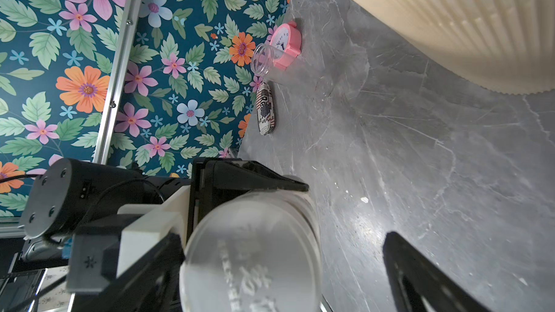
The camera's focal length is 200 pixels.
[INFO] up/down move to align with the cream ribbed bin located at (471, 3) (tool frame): up by 93 millimeters
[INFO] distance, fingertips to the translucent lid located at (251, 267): 15 millimeters
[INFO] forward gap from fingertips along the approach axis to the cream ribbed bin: 52 millimeters
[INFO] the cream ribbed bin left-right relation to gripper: right
